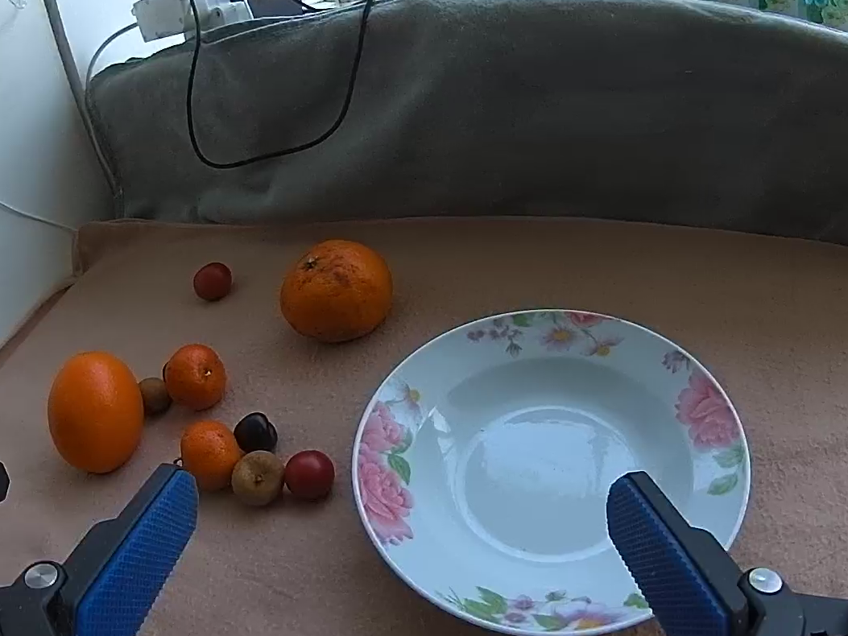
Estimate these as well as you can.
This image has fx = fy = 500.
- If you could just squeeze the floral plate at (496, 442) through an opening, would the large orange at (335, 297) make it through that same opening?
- Yes.
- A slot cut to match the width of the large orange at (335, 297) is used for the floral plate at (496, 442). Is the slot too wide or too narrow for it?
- Too narrow.
